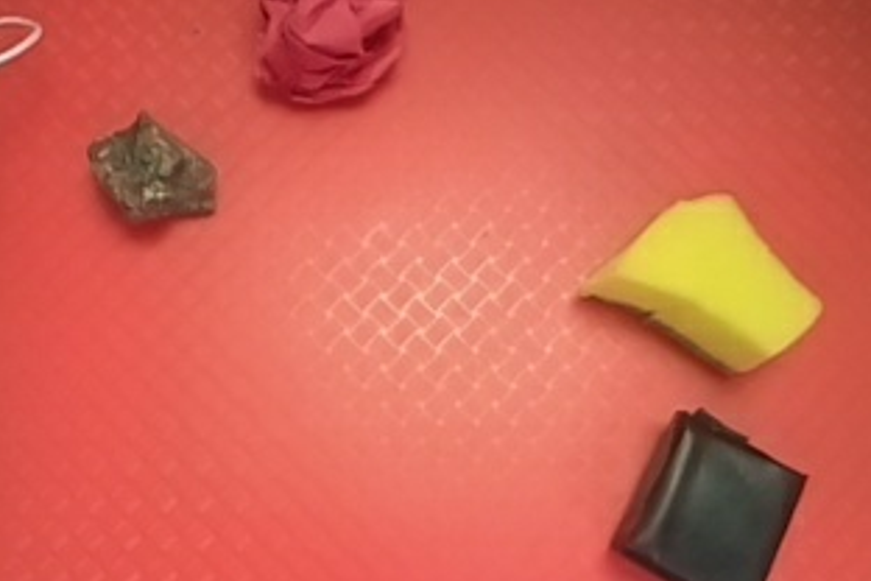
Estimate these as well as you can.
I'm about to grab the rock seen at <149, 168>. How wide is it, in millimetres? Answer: About 30 mm
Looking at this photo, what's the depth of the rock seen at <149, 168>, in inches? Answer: About 10.6 in
